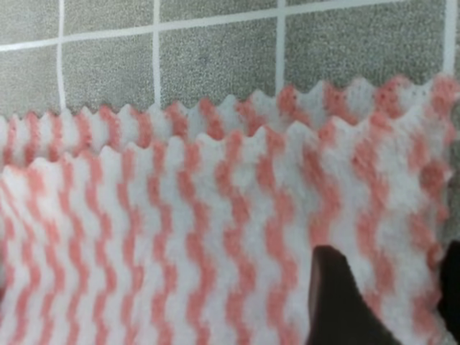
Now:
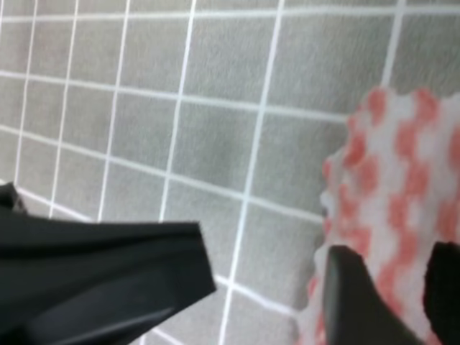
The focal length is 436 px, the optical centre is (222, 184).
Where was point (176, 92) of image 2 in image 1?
out of view
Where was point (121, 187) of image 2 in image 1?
out of view
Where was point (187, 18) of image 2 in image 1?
out of view
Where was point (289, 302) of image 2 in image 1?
out of view
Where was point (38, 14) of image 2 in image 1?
out of view
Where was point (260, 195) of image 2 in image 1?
out of view
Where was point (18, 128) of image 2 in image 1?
out of view
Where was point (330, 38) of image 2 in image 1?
out of view
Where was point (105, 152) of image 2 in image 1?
out of view
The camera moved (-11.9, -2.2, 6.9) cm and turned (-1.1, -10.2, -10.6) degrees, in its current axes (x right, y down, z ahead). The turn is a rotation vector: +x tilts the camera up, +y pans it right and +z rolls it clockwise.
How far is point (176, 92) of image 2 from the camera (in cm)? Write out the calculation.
Match in image 1: out of view, so can't triangulate
Depth ≈ 21.4 cm
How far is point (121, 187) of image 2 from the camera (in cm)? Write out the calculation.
Match in image 1: out of view, so can't triangulate
Depth ≈ 24.0 cm
